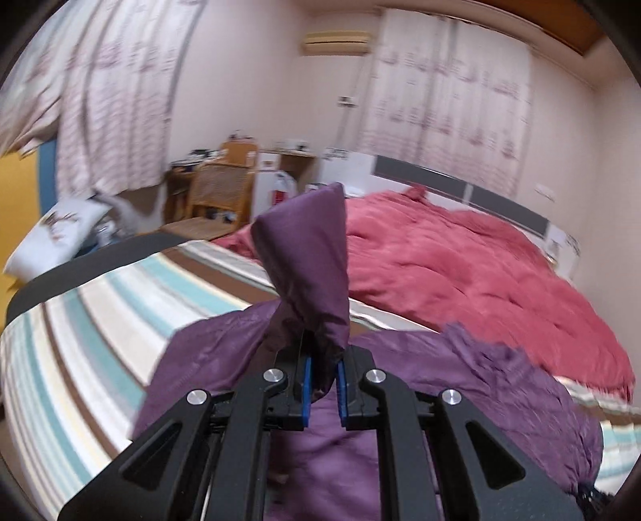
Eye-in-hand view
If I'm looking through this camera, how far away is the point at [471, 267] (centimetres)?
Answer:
~67.8 centimetres
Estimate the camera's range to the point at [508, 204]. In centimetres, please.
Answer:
~173.4 centimetres
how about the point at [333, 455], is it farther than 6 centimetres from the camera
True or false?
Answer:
true
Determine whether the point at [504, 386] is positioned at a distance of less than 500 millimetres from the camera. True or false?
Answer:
true
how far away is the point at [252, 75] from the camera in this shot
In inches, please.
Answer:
~68.4 inches
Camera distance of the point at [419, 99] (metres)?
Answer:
~1.783 metres
